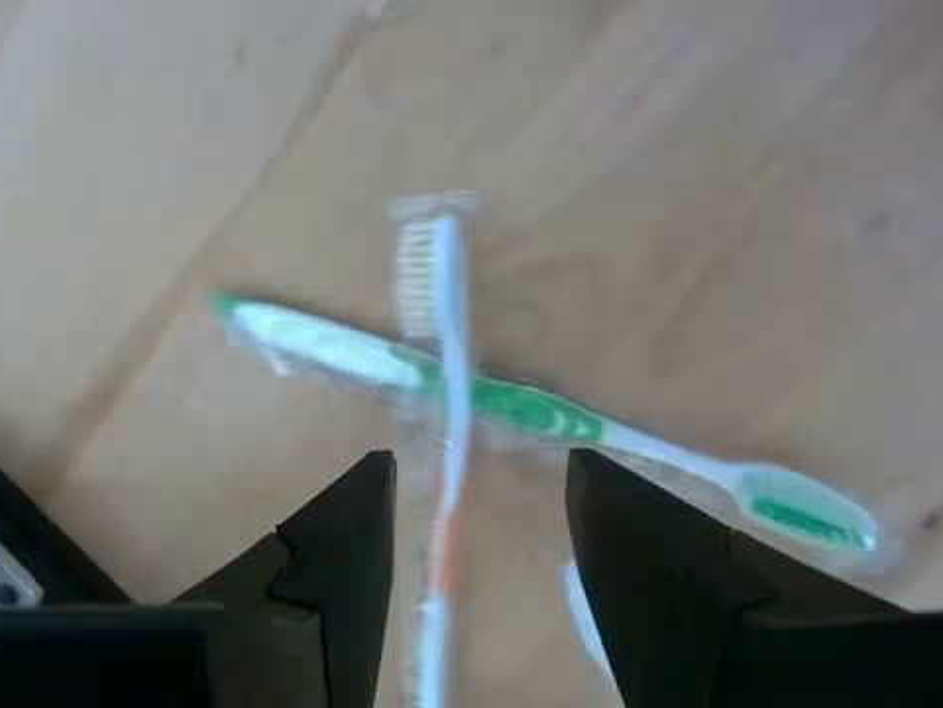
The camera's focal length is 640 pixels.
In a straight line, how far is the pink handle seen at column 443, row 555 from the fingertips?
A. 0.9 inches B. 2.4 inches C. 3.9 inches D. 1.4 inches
C.

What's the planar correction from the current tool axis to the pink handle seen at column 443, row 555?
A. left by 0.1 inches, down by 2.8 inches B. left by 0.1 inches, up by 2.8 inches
A.

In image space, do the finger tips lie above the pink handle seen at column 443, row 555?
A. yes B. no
A.

